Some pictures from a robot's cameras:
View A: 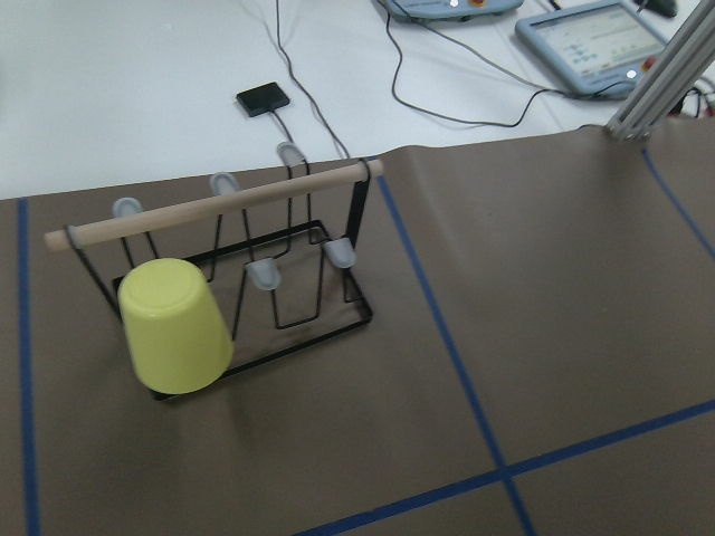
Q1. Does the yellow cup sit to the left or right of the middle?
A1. left

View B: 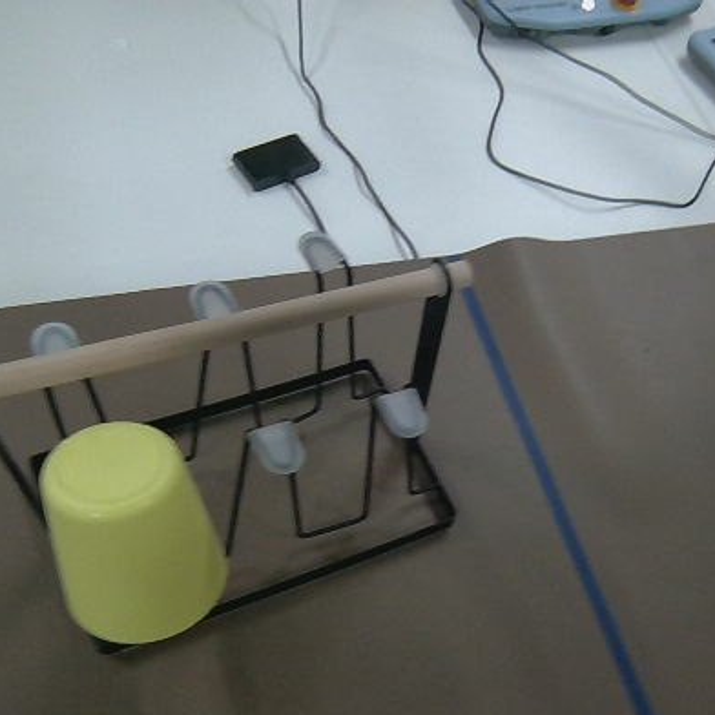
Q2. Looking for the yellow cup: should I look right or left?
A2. left

